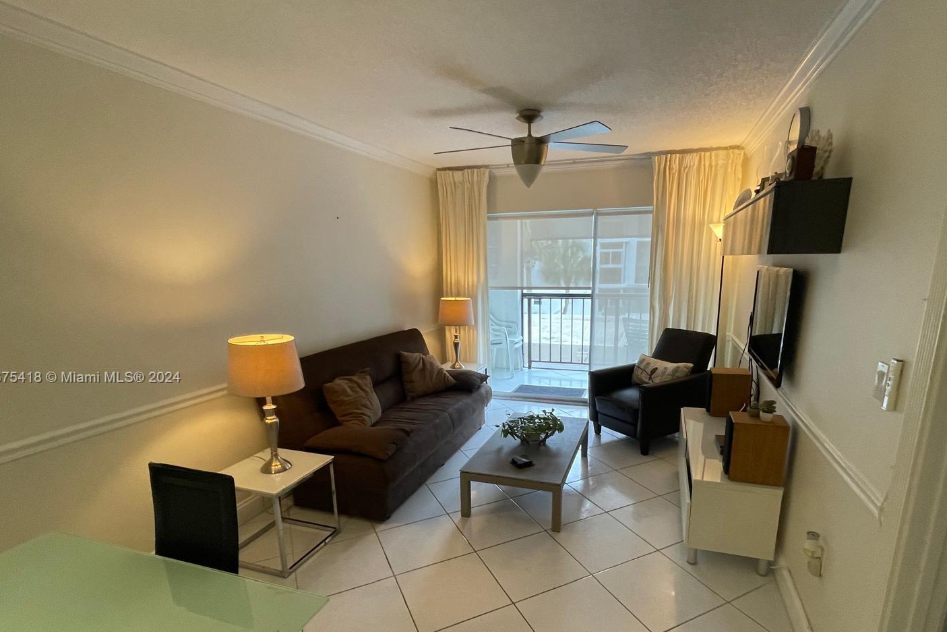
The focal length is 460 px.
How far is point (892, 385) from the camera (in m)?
1.317
